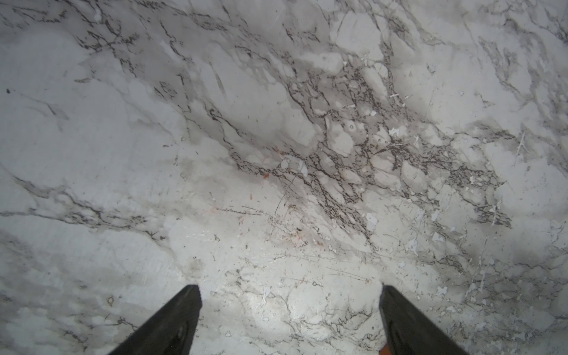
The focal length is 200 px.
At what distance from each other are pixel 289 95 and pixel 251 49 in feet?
0.156

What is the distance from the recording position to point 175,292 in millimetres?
164

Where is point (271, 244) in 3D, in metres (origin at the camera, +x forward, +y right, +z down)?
(0.181, -0.014, 0.054)

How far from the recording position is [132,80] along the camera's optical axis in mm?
149

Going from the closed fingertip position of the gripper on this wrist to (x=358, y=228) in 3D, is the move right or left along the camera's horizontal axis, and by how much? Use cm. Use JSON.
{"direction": "right", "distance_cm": 7.2}

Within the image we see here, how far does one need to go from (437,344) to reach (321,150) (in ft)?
0.483

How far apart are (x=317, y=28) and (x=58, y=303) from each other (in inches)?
11.49

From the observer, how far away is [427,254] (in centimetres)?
22.2

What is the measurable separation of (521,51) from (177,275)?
44.5 cm

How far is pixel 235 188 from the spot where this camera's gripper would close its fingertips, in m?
0.098

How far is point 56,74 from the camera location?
0.138 m

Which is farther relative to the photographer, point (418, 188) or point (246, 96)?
point (418, 188)

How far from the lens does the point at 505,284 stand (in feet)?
0.832

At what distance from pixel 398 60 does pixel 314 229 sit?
7.13 inches

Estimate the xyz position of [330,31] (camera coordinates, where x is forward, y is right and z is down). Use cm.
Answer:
(18.4, 4.0, -13.0)

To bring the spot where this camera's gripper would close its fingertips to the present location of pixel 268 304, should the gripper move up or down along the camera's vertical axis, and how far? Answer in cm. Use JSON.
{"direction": "down", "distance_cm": 5.5}

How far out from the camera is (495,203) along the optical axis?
244 millimetres

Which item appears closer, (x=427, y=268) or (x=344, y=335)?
(x=344, y=335)

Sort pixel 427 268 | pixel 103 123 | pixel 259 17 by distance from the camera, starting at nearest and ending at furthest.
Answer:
pixel 103 123 < pixel 259 17 < pixel 427 268

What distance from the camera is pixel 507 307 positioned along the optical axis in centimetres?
25.6

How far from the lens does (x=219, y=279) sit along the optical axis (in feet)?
0.562

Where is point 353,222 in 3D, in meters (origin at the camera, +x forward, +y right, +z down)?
(0.199, 0.066, 0.039)

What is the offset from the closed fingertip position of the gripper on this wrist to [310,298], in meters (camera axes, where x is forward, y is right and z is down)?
(0.096, 0.023, 0.055)

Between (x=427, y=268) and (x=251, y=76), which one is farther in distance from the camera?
(x=427, y=268)

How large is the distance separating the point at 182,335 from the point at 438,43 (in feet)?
1.033

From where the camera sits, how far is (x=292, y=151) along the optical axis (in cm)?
18.1

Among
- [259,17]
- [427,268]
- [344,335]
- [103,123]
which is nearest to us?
[103,123]
